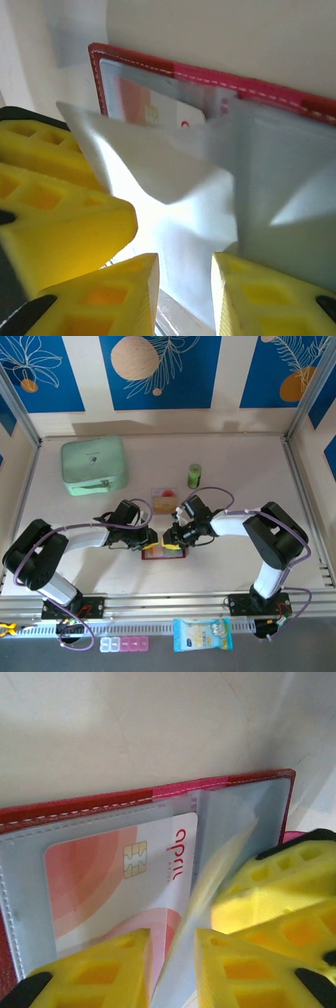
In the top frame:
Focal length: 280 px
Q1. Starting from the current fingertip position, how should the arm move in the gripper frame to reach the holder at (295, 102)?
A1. Right by 0.9 in; up by 2.3 in; back by 0.4 in.

